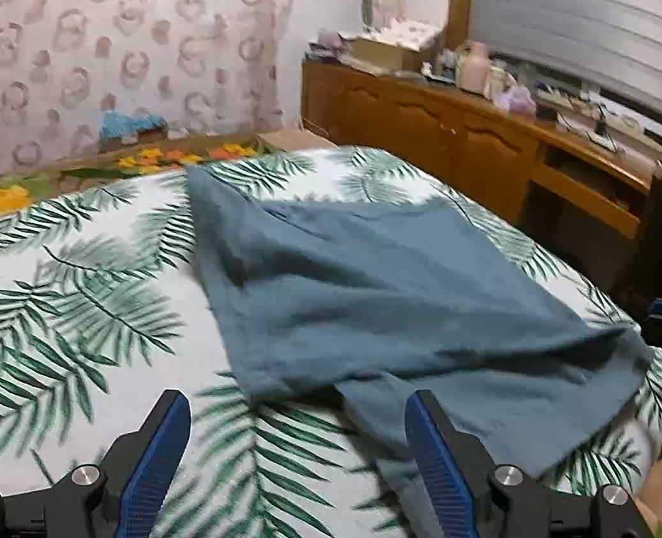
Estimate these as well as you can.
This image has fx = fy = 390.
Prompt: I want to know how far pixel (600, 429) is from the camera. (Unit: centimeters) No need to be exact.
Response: I'd say 18 centimeters.

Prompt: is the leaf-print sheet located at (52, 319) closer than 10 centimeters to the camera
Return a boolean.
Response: false

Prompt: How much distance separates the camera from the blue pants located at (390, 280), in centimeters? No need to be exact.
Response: I'd estimate 25 centimeters.

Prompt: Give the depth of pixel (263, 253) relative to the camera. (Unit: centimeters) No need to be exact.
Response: The camera is 24 centimeters from pixel (263, 253).

